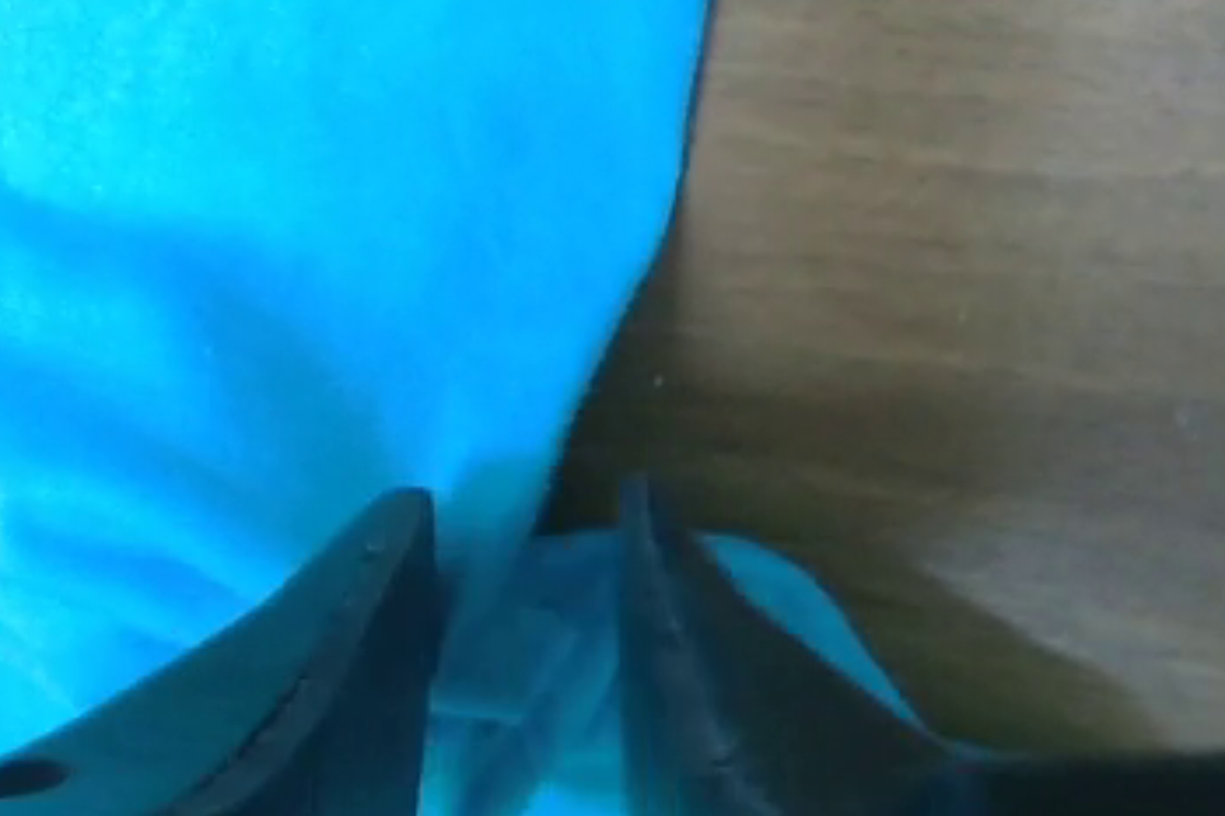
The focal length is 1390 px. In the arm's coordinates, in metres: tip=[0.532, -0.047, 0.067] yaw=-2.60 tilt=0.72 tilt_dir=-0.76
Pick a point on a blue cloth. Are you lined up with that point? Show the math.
Blue cloth: at (68, 64)
Where the gripper would land if lowered straight down: (578, 448)
Gap right in the image ≈ -0.068 m
Gap up in the image ≈ 0.048 m
Image right, in the arm's axes = (cos(yaw), sin(yaw)) = (cos(-2.60), sin(-2.60)) = (-0.857, -0.516)
Image up, in the arm's axes = (-sin(yaw), cos(yaw)) = (0.516, -0.857)
Move = gap right × image right + gap up × image up = -0.068 × (-0.857, -0.516) + 0.048 × (0.516, -0.857) = (0.083, -0.006) m
New position = tip + move = (0.532, -0.047) + (0.083, -0.006) = (0.615, -0.053) m
Length of the move = √(0.083² + (-0.006)²) = 0.083 m
Lined up (within 0.02 m)? 0.083 ≥ 0.02, so no
